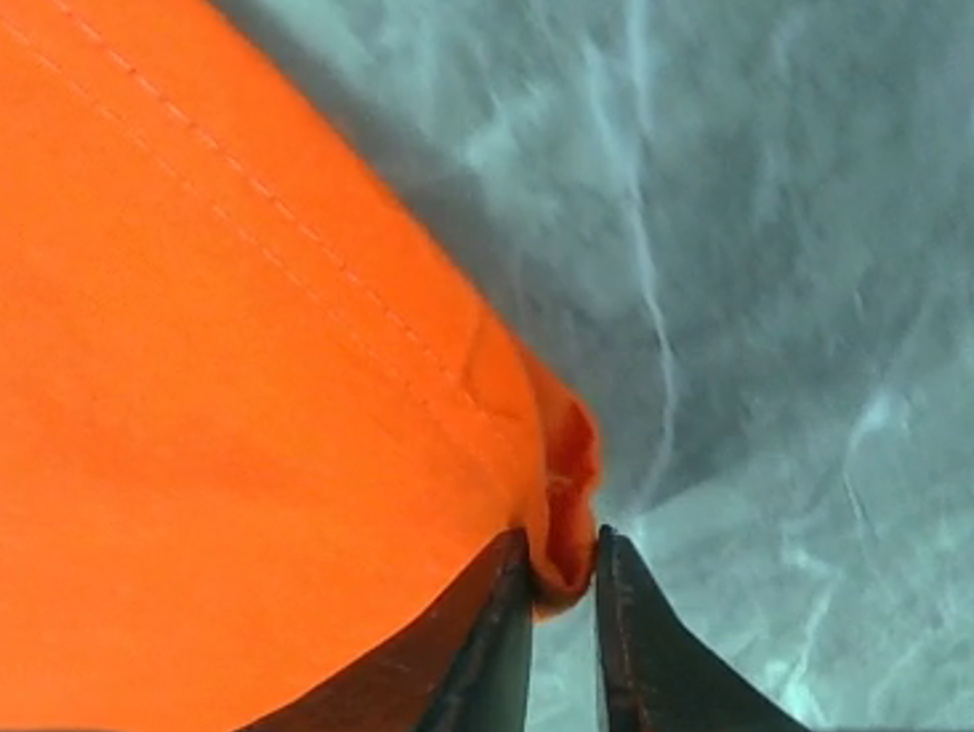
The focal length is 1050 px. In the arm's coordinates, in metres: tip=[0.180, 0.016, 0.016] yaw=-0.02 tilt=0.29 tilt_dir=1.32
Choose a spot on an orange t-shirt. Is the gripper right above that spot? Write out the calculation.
Orange t-shirt: at (126, 416)
Where the gripper would land: (561, 537)
Offset right in the picture ≈ -0.058 m
Offset up in the picture ≈ 0.021 m
Picture right, in the arm's axes = (cos(yaw), sin(yaw)) = (cos(-0.02), sin(-0.02)) = (1.000, -0.020)
Picture up, in the arm's axes = (-sin(yaw), cos(yaw)) = (0.020, 1.000)
Move = offset right × picture right + offset up × picture up = -0.058 × (1.000, -0.020) + 0.021 × (0.020, 1.000) = (-0.058, 0.022) m
New position = tip + move = (0.180, 0.016) + (-0.058, 0.022) = (0.122, 0.038) m
Length of the move = √((-0.058)² + 0.022²) = 0.062 m
Lined up (within 0.02 m)? 0.062 ≥ 0.02, so no
